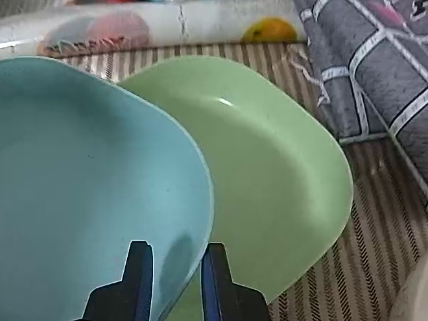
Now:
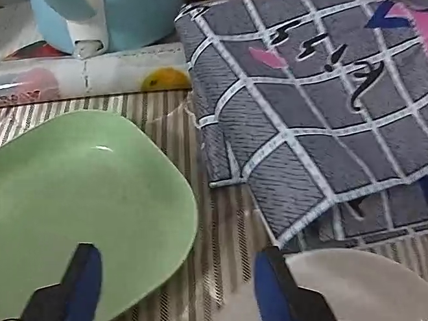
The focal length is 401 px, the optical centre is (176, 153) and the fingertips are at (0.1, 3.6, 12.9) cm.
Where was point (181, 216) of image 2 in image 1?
[332, 174]
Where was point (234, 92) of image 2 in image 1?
[375, 43]
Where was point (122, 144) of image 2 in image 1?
[249, 96]
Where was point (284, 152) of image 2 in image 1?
out of view
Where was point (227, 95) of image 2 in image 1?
[367, 45]
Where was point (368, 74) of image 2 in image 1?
out of view
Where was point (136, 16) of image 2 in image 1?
out of view
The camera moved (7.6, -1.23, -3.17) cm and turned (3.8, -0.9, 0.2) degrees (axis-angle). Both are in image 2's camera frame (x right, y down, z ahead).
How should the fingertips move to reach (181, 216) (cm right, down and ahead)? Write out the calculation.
Same point in image 1: (332, 174)
Lens distortion: significant, but it mostly cancels in the depth
Corrected for the turn = (332, 174) rotated by (-3.8, 0.9, -0.2) degrees = (340, 200)
Parallax in x = 340 - 181 = 159 px
Pixels from centre = 340 - 176 = 164 px
Depth = (focal length * move right - pixels from centre * move ahead) / parallax = (401 * 7.6 - 164 * (-3.17)) / 159 = (3047.6 - (-519.88)) / 159 = 3567.48 / 159 = 22.4 cm
Right of the camera = (x - centre x) * depth / focal length = (181 - 176) * 22.4 / 401 = 0.3 cm
Down from the camera = (y - centre y) * depth / focal length = (216 - 153) * 22.4 / 401 = 3.5 cm
Offset = (right, down, depth) - fingertips = (0.3, 3.5, 22.4) - (0.1, 3.6, 12.9) = (0.2, -0.1, 9.5) cm
Between the fingers? no
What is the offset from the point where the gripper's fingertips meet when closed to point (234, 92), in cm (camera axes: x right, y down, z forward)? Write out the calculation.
Same point in image 1: (375, 43)
Lens distortion: too large to triangulate
Depth: about 22.2 cm
Right of the camera = (x - centre x) * depth / focal length = (234 - 176) * 22.2 / 401 = 3.2 cm
Down from the camera = (y - centre y) * depth / focal length = (92 - 153) * 22.2 / 401 = -3.4 cm
Offset = (right, down, depth) - fingertips = (3.2, -3.4, 22.2) - (0.1, 3.6, 12.9) = (3.1, -7.0, 9.3) cm
Between the fingers? no
